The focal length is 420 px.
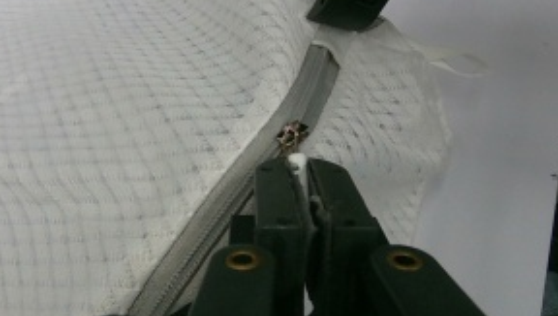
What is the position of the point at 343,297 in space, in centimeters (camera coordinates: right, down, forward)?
(1.2, 2.6, 7.7)

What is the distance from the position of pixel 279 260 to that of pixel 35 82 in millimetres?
175

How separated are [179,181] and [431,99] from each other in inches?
4.78

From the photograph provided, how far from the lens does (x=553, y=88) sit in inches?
9.80

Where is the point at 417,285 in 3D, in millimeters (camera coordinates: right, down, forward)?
(21, 19, 64)

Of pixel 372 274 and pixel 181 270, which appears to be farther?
pixel 181 270

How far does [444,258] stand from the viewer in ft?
0.599

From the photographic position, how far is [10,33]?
213 millimetres

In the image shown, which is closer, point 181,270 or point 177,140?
point 181,270

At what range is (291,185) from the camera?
0.095 meters

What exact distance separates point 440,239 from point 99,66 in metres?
0.180

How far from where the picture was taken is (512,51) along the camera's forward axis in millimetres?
262

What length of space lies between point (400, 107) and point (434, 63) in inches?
2.96

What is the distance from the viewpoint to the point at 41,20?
22.3 centimetres

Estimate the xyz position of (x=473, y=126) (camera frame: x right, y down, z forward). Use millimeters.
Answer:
(102, -16, 225)

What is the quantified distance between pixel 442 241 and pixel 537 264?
0.043 meters

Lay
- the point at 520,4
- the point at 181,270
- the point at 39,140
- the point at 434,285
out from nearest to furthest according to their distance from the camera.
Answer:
the point at 434,285
the point at 181,270
the point at 39,140
the point at 520,4

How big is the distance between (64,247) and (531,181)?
0.216 meters

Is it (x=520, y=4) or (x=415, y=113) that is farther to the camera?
(x=520, y=4)

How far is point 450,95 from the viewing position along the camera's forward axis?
0.235m

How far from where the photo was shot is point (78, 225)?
0.163m

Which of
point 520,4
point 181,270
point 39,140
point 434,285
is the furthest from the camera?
point 520,4

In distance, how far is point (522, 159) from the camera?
0.218m
